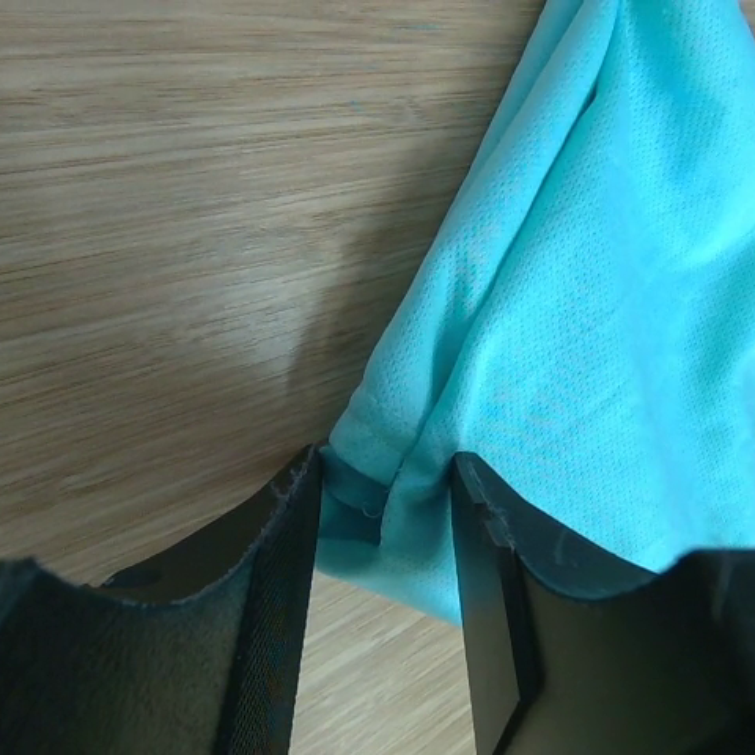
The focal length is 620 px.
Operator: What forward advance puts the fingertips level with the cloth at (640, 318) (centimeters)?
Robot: Approximately 4.4 centimeters
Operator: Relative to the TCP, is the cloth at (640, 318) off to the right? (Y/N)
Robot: Y
